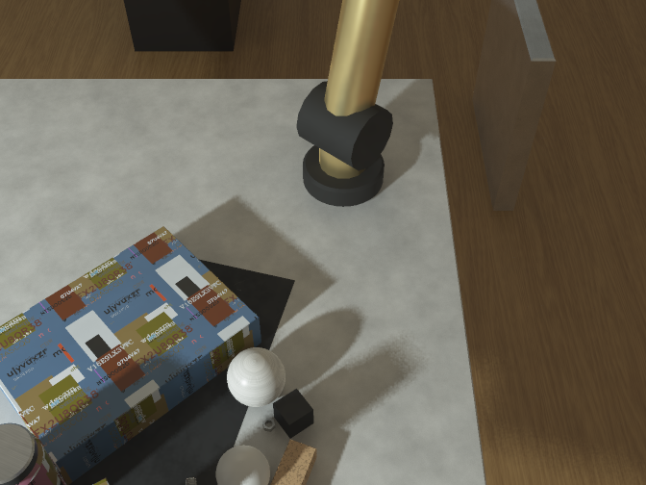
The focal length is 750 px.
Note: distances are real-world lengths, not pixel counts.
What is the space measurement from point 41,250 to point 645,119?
1.89m

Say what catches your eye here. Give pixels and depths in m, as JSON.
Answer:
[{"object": "ball", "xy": [242, 467], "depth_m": 0.756}, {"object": "block", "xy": [293, 413], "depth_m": 0.822}, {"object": "box", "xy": [116, 349], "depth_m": 0.846}]

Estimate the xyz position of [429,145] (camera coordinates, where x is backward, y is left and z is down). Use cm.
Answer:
(-115.6, -16.2, -14.8)

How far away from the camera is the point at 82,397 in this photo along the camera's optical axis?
2.644 ft

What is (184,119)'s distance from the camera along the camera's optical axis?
119.7cm

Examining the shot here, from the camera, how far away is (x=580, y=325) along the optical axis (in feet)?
5.91

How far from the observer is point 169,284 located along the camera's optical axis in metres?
0.91

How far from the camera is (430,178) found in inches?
43.67

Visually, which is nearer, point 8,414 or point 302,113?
point 8,414

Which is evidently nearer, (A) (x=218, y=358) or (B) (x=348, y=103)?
(A) (x=218, y=358)

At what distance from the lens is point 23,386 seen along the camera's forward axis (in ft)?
2.67

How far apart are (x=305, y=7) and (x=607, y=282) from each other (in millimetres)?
1464

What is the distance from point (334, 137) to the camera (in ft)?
3.25

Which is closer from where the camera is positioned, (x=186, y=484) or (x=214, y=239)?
(x=186, y=484)

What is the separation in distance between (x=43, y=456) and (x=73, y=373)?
0.444 feet

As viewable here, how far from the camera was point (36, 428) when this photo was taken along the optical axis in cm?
78.1

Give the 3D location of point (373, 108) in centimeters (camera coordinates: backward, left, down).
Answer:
(-98.5, -6.6, -17.6)

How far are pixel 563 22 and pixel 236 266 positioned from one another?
2039 mm
